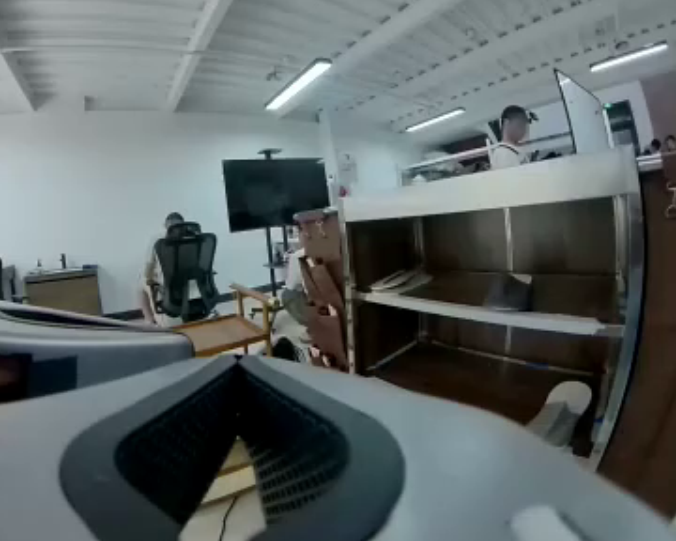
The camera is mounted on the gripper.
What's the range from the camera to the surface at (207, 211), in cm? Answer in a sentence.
The surface at (207, 211) sits 333.4 cm from the camera.
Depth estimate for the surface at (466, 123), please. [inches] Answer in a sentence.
The depth of the surface at (466, 123) is 213.0 in.
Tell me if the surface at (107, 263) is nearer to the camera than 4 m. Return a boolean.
True
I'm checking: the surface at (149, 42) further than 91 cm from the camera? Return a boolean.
True
